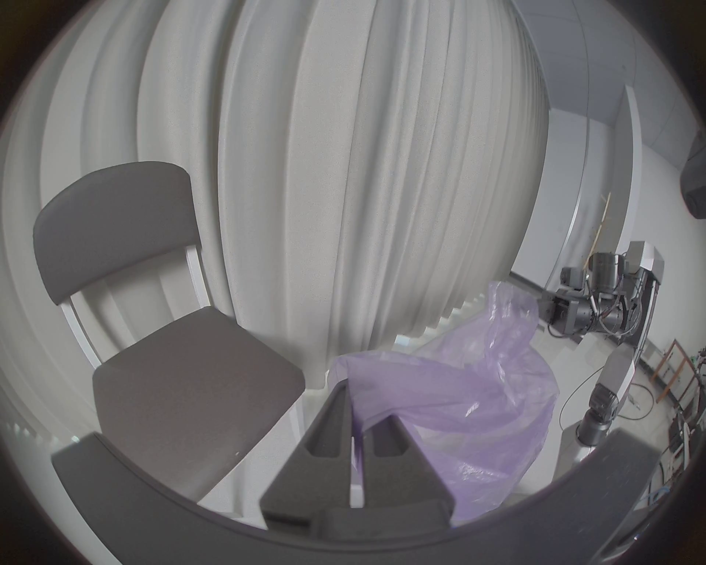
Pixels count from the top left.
Query: Which is further off, the spot at (398, 185) or the spot at (295, 298)?
Options: the spot at (295, 298) | the spot at (398, 185)
Result: the spot at (295, 298)
Query: Can you tell how far the spot at (414, 142) is from the camera?
Options: 449 millimeters | 713 millimeters
Result: 449 millimeters
Query: Is it the spot at (320, 242) or the spot at (506, 196) that's closer to the camera?
Options: the spot at (506, 196) | the spot at (320, 242)
Result: the spot at (320, 242)
Query: The spot at (373, 302) — depth?
Options: 155 millimeters | 623 millimeters | 1251 millimeters | 311 millimeters
Result: 623 millimeters
